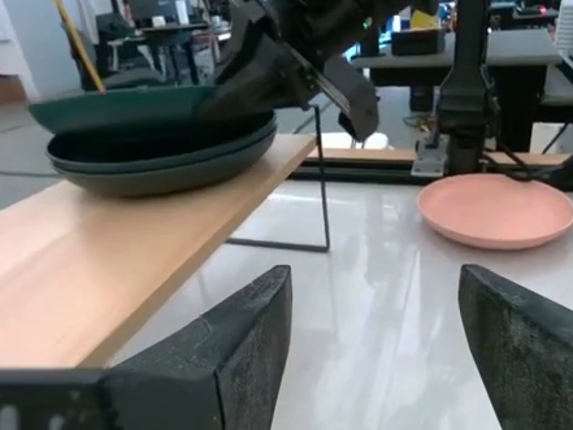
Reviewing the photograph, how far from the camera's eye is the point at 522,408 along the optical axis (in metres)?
0.072

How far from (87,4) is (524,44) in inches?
192.04

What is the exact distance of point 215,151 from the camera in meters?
0.322

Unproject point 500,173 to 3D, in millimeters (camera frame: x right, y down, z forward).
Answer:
(325, -63, 603)

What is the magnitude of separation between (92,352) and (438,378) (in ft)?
0.820

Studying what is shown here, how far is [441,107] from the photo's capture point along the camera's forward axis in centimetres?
59.8

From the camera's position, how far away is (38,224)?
0.320 m

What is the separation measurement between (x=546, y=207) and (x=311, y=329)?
350 mm

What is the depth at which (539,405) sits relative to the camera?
6.6cm

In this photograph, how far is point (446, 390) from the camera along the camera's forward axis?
31.1 cm

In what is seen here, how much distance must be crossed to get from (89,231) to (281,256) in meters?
0.251

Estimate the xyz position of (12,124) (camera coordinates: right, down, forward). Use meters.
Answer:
(-2.629, -0.880, 4.403)

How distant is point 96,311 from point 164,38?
371.5cm

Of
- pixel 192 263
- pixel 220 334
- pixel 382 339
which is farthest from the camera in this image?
pixel 382 339

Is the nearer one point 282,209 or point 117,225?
point 117,225

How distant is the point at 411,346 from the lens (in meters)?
0.355

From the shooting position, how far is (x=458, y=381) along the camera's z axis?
31.6cm

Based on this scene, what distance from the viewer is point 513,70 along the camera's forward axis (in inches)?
31.54

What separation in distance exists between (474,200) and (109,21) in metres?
4.866

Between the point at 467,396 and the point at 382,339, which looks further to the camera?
the point at 382,339

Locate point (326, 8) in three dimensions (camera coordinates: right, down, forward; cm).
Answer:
(2.8, -14.3, 28.9)

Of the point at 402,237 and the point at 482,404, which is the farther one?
the point at 402,237

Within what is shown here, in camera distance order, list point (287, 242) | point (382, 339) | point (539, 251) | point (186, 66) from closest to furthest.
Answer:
point (382, 339) → point (539, 251) → point (287, 242) → point (186, 66)
